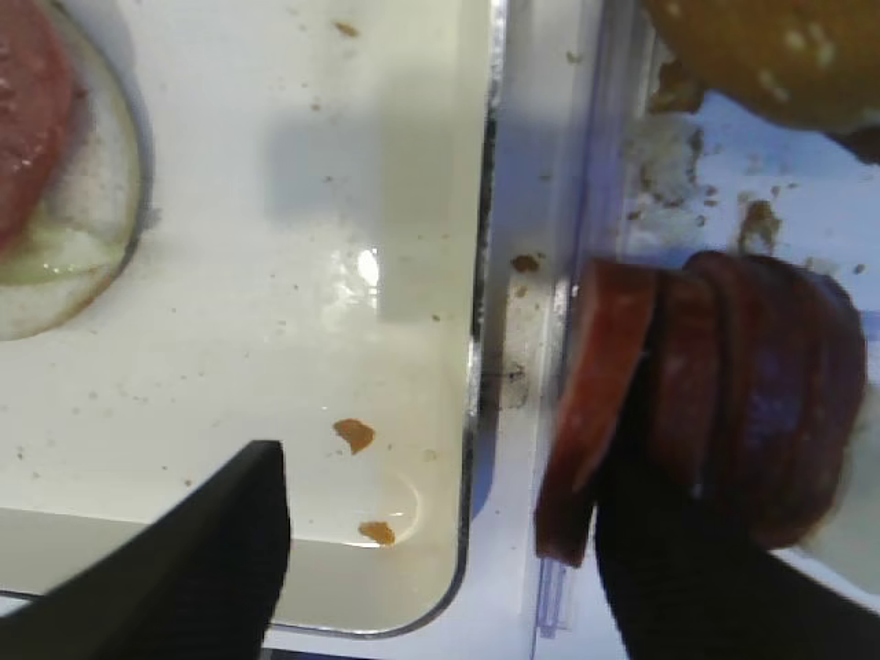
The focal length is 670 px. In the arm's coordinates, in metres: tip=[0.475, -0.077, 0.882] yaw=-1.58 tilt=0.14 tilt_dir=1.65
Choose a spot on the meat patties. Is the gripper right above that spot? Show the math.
Meat patties: at (715, 399)
Where the gripper would land: (464, 390)
Gap right in the image ≈ 0.046 m
Gap up in the image ≈ 0.018 m
Image right, in the arm's axes = (cos(yaw), sin(yaw)) = (cos(-1.58), sin(-1.58)) = (-0.009, -1.000)
Image up, in the arm's axes = (-sin(yaw), cos(yaw)) = (1.000, -0.009)
Move = gap right × image right + gap up × image up = 0.046 × (-0.009, -1.000) + 0.018 × (1.000, -0.009) = (0.018, -0.046) m
New position = tip + move = (0.475, -0.077) + (0.018, -0.046) = (0.493, -0.123) m
Length of the move = √(0.018² + (-0.046)²) = 0.049 m
Lined up (within 0.02 m)? 0.049 ≥ 0.02, so no
